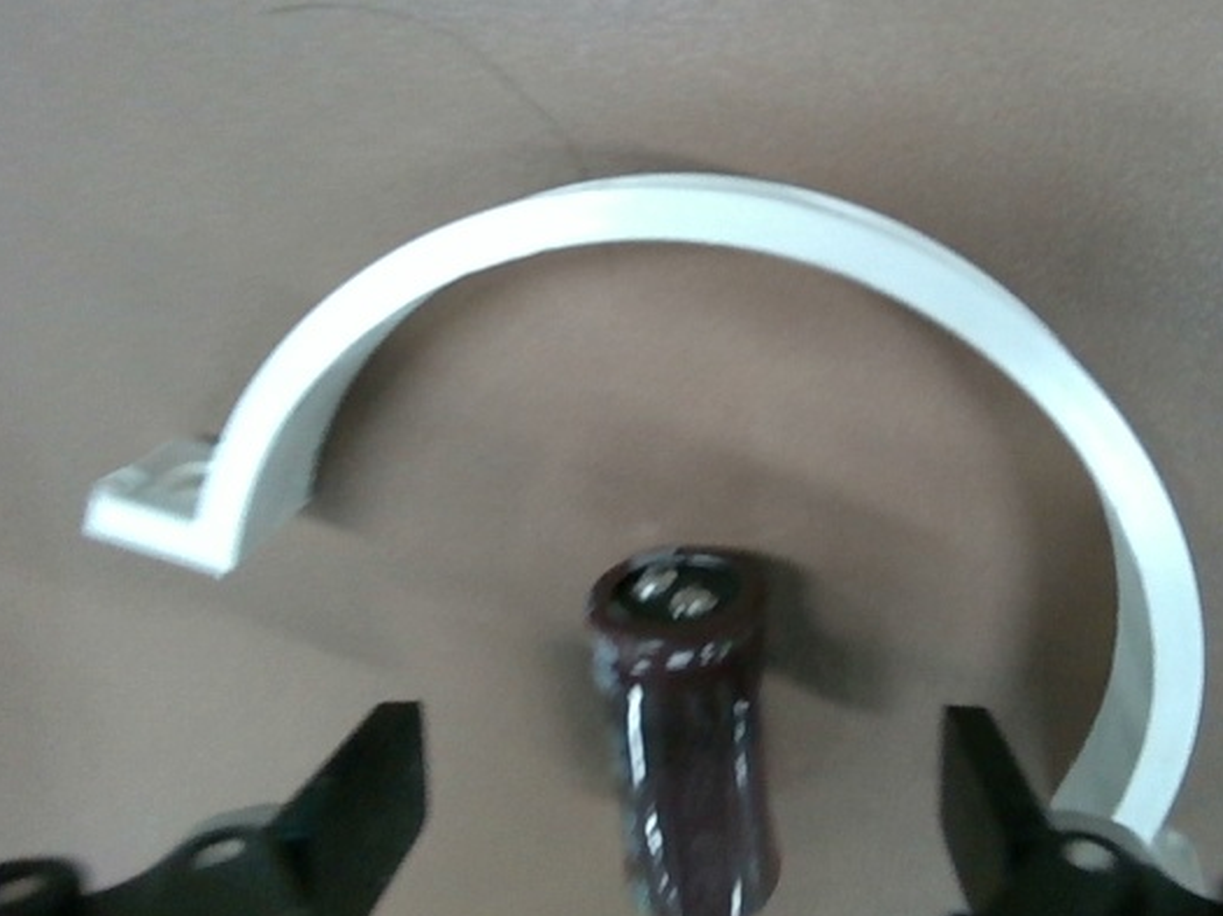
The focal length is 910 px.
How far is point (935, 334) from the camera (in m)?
0.143
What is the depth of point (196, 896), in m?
0.098
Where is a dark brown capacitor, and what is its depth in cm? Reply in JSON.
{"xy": [676, 616], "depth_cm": 14.4}
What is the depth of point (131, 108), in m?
0.146
